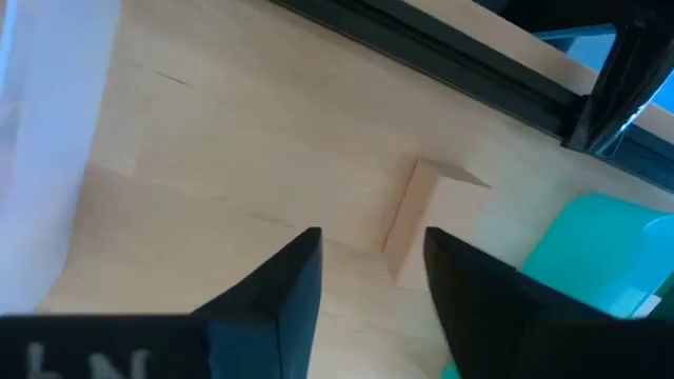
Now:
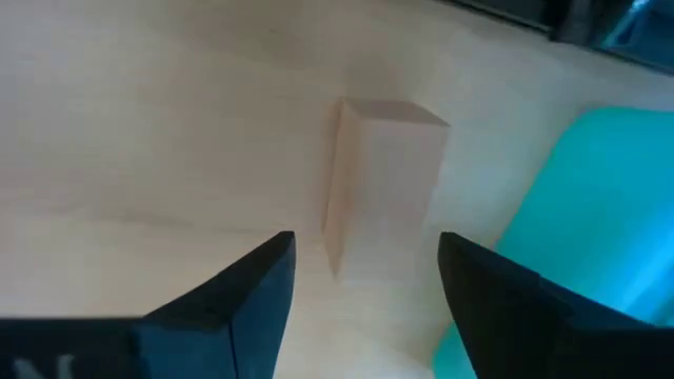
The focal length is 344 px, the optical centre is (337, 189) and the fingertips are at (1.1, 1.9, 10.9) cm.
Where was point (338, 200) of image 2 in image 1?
[404, 228]
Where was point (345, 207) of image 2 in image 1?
[409, 235]
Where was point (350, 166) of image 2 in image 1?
[420, 205]
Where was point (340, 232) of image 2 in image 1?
[402, 254]
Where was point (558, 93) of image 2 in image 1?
[564, 179]
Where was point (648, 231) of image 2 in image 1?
[619, 282]
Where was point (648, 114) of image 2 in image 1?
[623, 203]
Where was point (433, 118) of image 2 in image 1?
[479, 181]
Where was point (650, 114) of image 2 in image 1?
[624, 204]
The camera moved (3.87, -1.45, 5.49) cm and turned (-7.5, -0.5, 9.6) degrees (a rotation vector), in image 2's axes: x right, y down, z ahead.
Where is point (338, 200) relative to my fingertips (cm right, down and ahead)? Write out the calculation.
Match in image 1: (404, 228)
Lens distortion: small
With the camera's turn undone = (404, 228) rotated by (7.5, 0.5, -9.6) degrees = (409, 171)
Shift in x = 409 − 338 = 71 px
Pixels from centre = 409 − 337 = 72 px
Depth = (focal length × move right − pixels from centre × move ahead) ÷ shift = (344 × 3.87 − 72 × 5.49) ÷ 71 = (1331.28 − 395.28) ÷ 71 = 936 ÷ 71 = 13.2 cm
Right of the camera = (x − centre x) × depth ÷ focal length = (338 − 337) × 13.2 ÷ 344 = 0.0 cm
Down from the camera = (y − centre y) × depth ÷ focal length = (200 − 189) × 13.2 ÷ 344 = 0.4 cm
Offset = (right, down, depth) − fingertips = (0.0, 0.4, 13.2) − (1.1, 1.9, 10.9) = (-1.1, -1.5, 2.3) cm
Between the fingers? no
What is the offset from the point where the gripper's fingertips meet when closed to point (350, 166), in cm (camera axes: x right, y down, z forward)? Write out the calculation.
Match in image 1: (420, 205)
Lens distortion: small
With the camera's turn undone = (420, 205) rotated by (7.5, 0.5, -9.6) degrees = (421, 146)
Shift in x = 421 − 350 = 71 px
Pixels from centre = 421 − 337 = 84 px
Depth = (focal length × move right − pixels from centre × move ahead) ÷ shift = (344 × 3.87 − 84 × 5.49) ÷ 71 = (1331.28 − 461.16) ÷ 71 = 870.12 ÷ 71 = 12.3 cm
Right of the camera = (x − centre x) × depth ÷ focal length = (350 − 337) × 12.3 ÷ 344 = 0.5 cm
Down from the camera = (y − centre y) × depth ÷ focal length = (166 − 189) × 12.3 ÷ 344 = -0.8 cm
Offset = (right, down, depth) − fingertips = (0.5, -0.8, 12.3) − (1.1, 1.9, 10.9) = (-0.6, -2.7, 1.4) cm
Between the fingers? no
